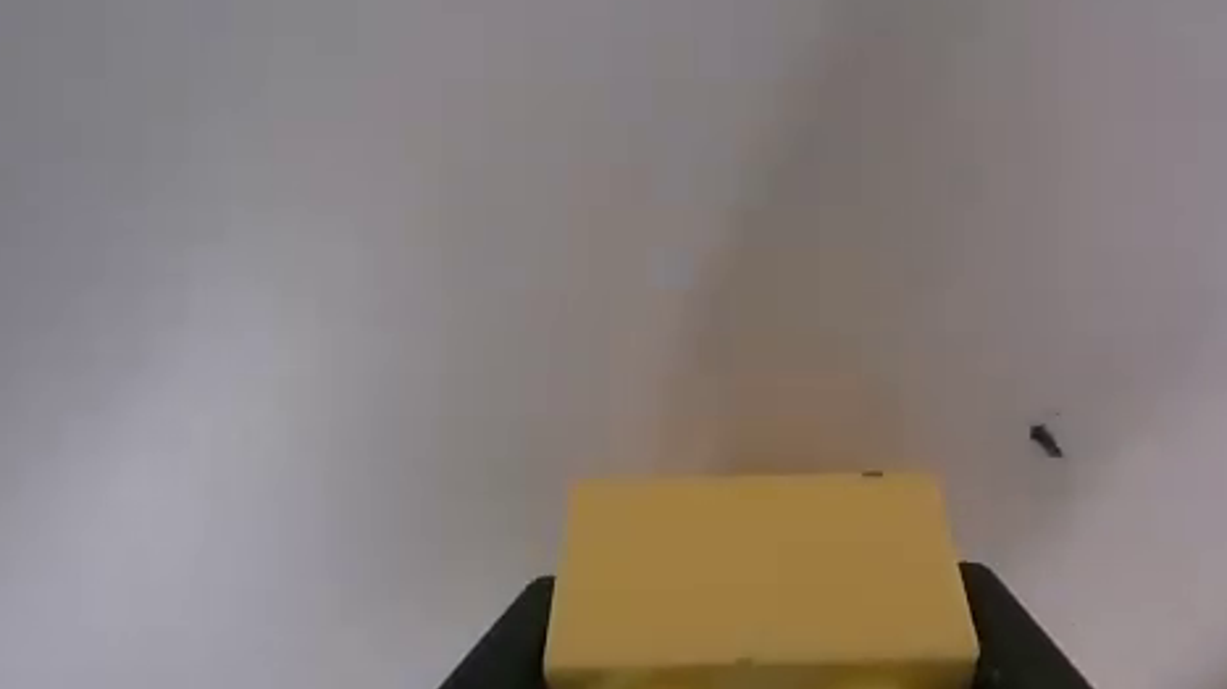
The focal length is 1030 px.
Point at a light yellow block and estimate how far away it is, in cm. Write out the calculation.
Pixel: (763, 656)
Edge pixels: (547, 675), (970, 675)
Size in pixels = 970 - 547 = 423 px
Physical size ≈ 3.1 cm
Distance from the camera = focal length * physical size / size in pixels = 1030 * 3.1 / 423 = 7.5 cm
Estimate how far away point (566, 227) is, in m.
0.10
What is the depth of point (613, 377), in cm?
10.4
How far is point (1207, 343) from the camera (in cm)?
10.2
